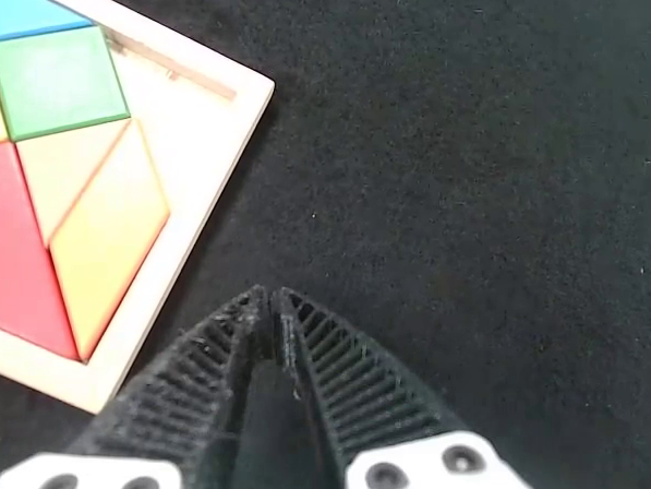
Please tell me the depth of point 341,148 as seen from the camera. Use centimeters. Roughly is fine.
18
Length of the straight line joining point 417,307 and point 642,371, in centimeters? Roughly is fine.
9
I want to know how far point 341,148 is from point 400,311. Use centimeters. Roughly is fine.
6
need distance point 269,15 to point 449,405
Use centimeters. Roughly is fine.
16
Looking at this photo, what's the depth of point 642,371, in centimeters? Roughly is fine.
19
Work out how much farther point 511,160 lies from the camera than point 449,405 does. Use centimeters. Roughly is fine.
4
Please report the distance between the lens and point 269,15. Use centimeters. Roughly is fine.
19
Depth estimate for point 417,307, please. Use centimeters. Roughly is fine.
17
